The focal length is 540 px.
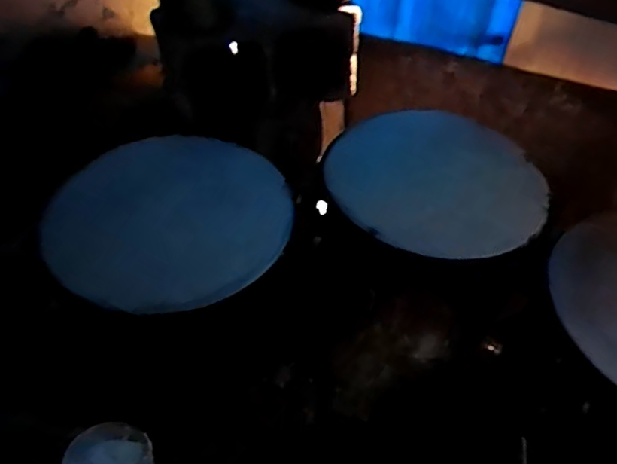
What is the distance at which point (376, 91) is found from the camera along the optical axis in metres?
1.311

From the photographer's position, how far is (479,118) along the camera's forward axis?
1191 millimetres

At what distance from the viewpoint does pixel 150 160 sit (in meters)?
0.893

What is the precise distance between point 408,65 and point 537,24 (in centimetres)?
29.5

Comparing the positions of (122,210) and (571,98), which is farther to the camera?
(571,98)

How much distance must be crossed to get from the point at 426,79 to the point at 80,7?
87.6 cm

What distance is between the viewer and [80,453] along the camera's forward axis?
607mm

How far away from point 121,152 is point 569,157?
91.0 cm

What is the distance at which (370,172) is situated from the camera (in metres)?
0.895

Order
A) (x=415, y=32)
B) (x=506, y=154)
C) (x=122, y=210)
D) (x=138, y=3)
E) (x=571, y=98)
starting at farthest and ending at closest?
(x=138, y=3) > (x=415, y=32) > (x=571, y=98) > (x=506, y=154) > (x=122, y=210)

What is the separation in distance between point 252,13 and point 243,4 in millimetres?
46

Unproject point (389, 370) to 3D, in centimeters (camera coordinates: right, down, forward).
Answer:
(16.2, 27.7, 108.3)

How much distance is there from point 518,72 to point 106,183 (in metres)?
0.843

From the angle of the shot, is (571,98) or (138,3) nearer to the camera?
(571,98)

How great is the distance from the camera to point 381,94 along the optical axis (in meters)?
1.307

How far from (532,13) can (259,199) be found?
2.141ft

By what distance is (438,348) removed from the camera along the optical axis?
3.415 feet

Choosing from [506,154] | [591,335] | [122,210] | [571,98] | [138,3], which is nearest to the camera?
[591,335]

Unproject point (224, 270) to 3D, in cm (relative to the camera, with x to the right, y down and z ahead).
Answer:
(-14.0, 6.3, 90.1)

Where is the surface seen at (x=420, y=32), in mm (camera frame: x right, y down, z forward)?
(259, -458, 1241)

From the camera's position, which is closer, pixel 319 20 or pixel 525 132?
pixel 319 20

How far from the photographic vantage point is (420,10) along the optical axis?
1.213 meters

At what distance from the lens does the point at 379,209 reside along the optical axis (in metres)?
0.859
